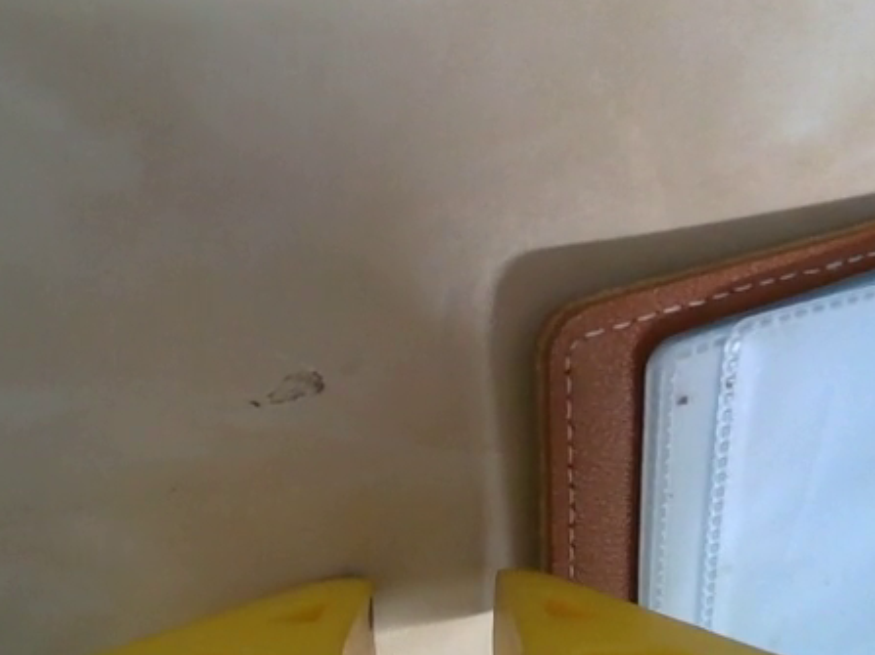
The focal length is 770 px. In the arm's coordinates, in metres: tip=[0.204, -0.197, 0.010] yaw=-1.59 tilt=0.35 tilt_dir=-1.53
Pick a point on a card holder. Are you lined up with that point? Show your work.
Card holder: at (854, 442)
Going straight down, the gripper lands at: (435, 601)
Gap right in the image ~ 0.050 m
Gap up in the image ~ 0.020 m
Image right, in the arm's axes = (cos(yaw), sin(yaw)) = (cos(-1.59), sin(-1.59)) = (-0.019, -1.000)
Image up, in the arm's axes = (-sin(yaw), cos(yaw)) = (1.000, -0.019)
Move = gap right * image right + gap up * image up = 0.050 * (-0.019, -1.000) + 0.020 * (1.000, -0.019) = (0.019, -0.050) m
New position = tip + move = (0.204, -0.197) + (0.019, -0.050) = (0.223, -0.247) m
Length of the move = sqrt(0.019**2 + (-0.050)**2) = 0.053 m
Lined up (within 0.02 m)? 0.053 >= 0.02, so no
